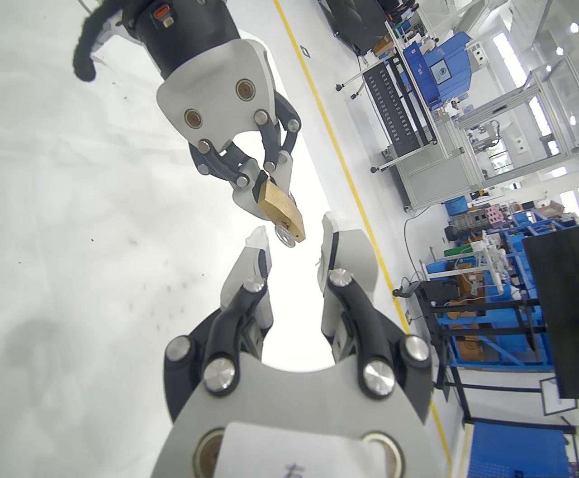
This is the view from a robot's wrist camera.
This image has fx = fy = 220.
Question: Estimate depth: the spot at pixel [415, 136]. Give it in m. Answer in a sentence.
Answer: The camera is 2.40 m from the spot at pixel [415, 136].

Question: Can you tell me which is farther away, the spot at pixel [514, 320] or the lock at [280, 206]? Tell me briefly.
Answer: the spot at pixel [514, 320]

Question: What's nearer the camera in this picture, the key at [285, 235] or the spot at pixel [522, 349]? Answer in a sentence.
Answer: It looks like the key at [285, 235] is nearer.

